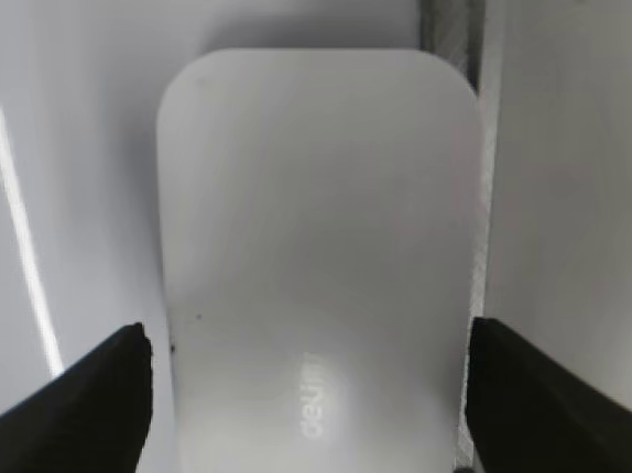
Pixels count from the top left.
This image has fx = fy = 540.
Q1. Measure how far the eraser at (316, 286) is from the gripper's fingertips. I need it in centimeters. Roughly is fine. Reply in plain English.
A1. Straight-line range from the fingertips to the eraser at (316, 286): 2 cm.

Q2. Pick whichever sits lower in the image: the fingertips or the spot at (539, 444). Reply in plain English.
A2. In the image, the spot at (539, 444) appears lower than the fingertips.

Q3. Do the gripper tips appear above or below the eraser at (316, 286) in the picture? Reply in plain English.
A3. In the picture, the gripper tips are below the eraser at (316, 286).

